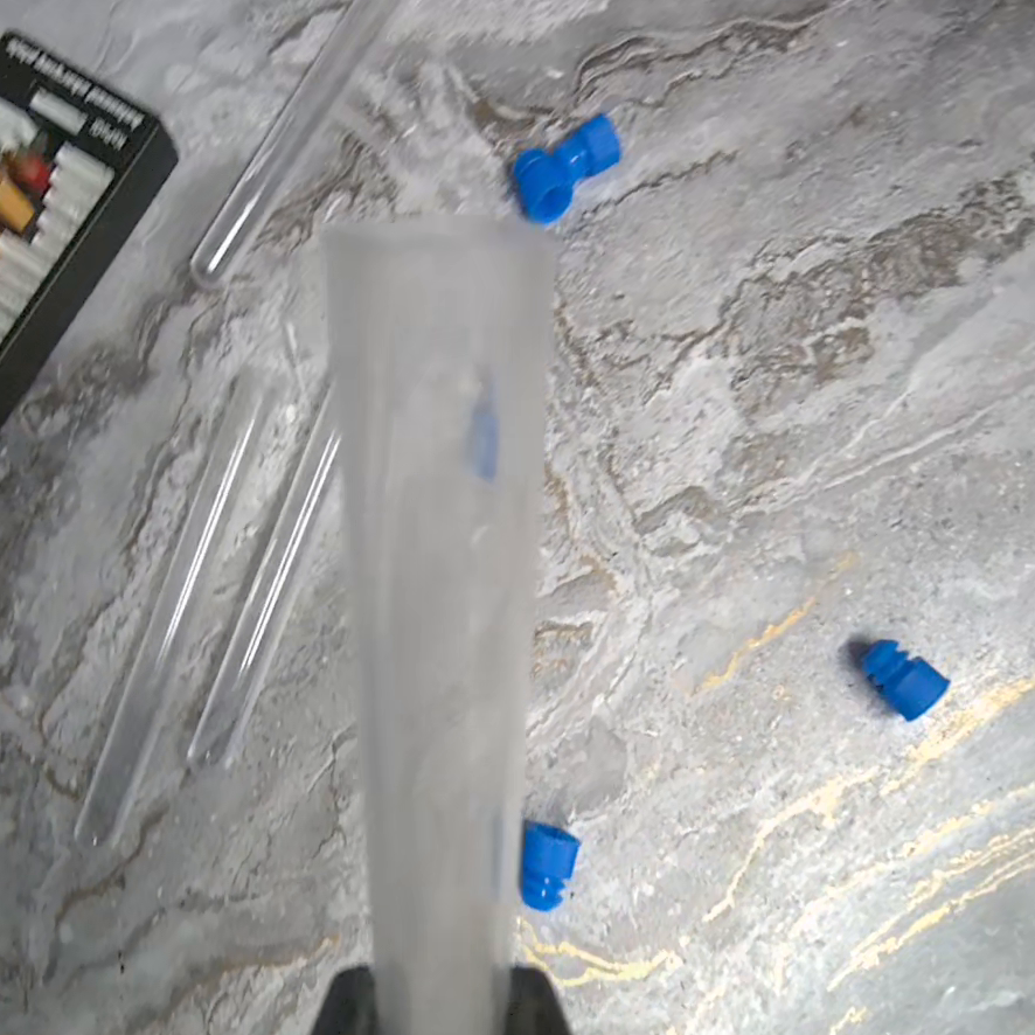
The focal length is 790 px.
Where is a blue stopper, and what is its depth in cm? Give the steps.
Pixel: (543, 169)
Endpoints: (520, 196), (620, 148)
Apparent size = sqrt((620 - 520)**2 + (196 - 148)**2) = 111 px
Actual size ~ 3.6 cm
Depth = focal length * actual size / apparent size = 790 * 3.6 / 111 = 25.6 cm
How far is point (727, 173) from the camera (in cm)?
27.0
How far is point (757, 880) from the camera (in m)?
0.234
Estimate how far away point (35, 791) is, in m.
0.246
